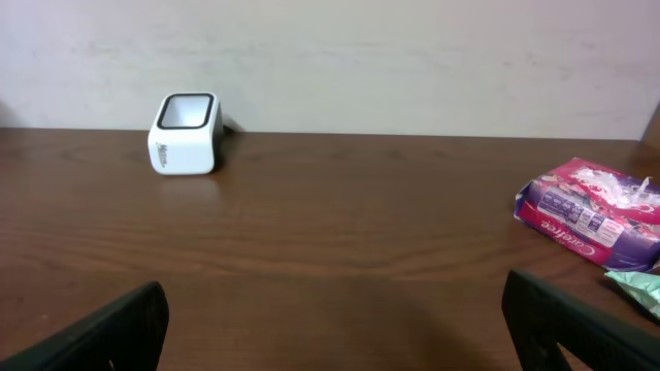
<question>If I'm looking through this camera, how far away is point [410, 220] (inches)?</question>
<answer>15.7 in</answer>
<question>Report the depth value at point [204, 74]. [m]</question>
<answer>0.566 m</answer>
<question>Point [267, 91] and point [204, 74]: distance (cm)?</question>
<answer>10.9 cm</answer>
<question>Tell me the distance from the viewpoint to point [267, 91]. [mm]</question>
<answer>577 mm</answer>
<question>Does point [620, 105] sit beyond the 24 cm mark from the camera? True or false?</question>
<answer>true</answer>
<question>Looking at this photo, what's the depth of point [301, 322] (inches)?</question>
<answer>11.0 in</answer>
